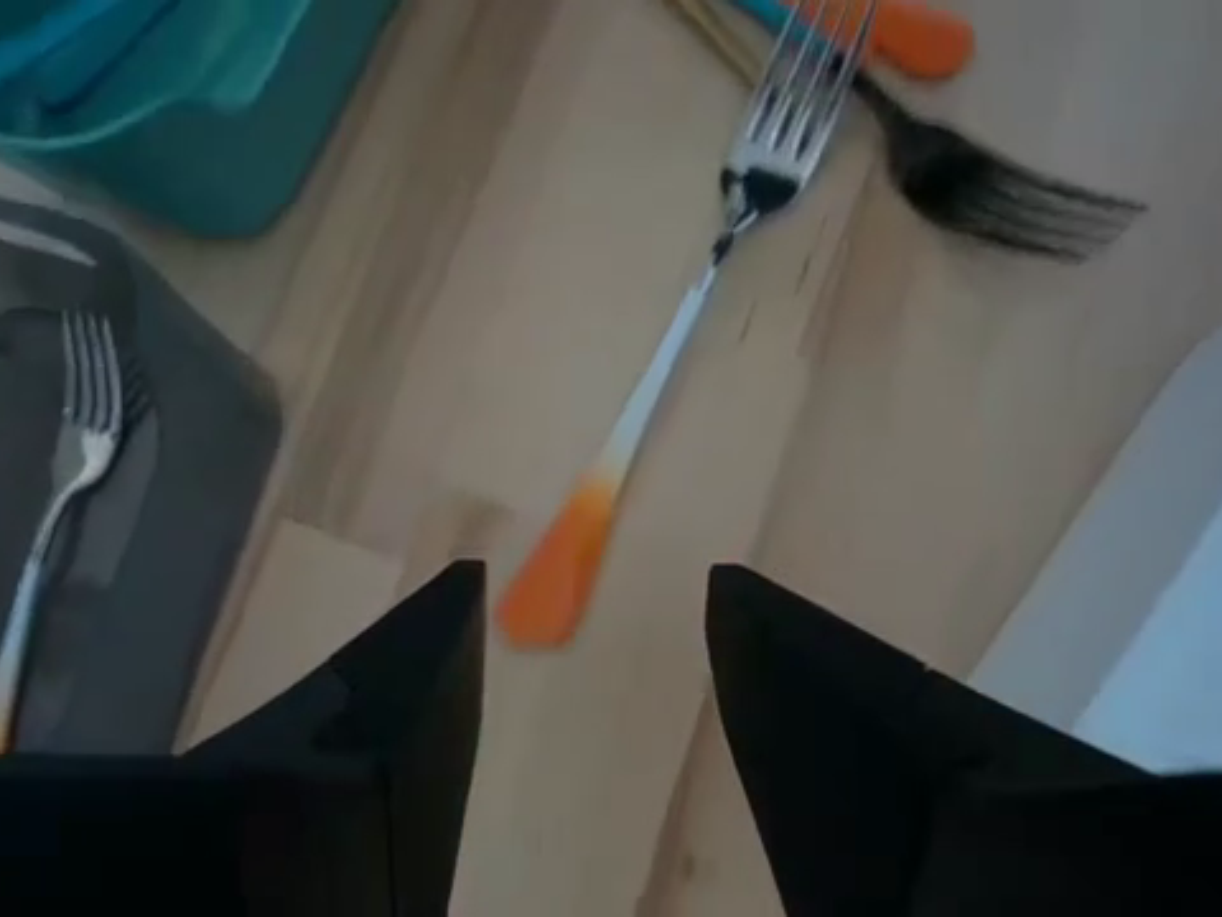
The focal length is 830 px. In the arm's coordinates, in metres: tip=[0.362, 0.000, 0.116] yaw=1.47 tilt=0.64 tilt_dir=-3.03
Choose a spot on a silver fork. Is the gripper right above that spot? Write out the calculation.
Silver fork: pixel (655, 380)
Where the gripper would land: (645, 654)
Offset right in the picture ~ 0.006 m
Offset up in the picture ~ 0.077 m
Picture right, in the arm's axes = (cos(yaw), sin(yaw)) = (cos(1.47), sin(1.47)) = (0.101, 0.995)
Picture up, in the arm's axes = (-sin(yaw), cos(yaw)) = (-0.995, 0.101)
Move = offset right * picture right + offset up * picture up = 0.006 * (0.101, 0.995) + 0.077 * (-0.995, 0.101) = (-0.076, 0.014) m
Target = tip + move = (0.362, 0.000) + (-0.076, 0.014) = (0.286, 0.014) m
Length of the move = sqrt((-0.076)**2 + 0.014**2) = 0.077 m
Lined up (within 0.02 m)? 0.077 >= 0.02, so no
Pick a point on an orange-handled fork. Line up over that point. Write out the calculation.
Orange-handled fork: pixel (21, 615)
Where the gripper would land: (645, 654)
Offset right in the picture ~ -0.190 m
Offset up in the picture ~ 0.014 m
Picture right, in the arm's axes = (cos(yaw), sin(yaw)) = (cos(1.47), sin(1.47)) = (0.101, 0.995)
Picture up, in the arm's axes = (-sin(yaw), cos(yaw)) = (-0.995, 0.101)
Move = offset right * picture right + offset up * picture up = -0.190 * (0.101, 0.995) + 0.014 * (-0.995, 0.101) = (-0.033, -0.188) m
Target = tip + move = (0.362, 0.000) + (-0.033, -0.188) = (0.329, -0.188) m
Length of the move = sqrt((-0.033)**2 + (-0.188)**2) = 0.191 m
Lined up already (within 0.02 m)? 0.191 >= 0.02, so no
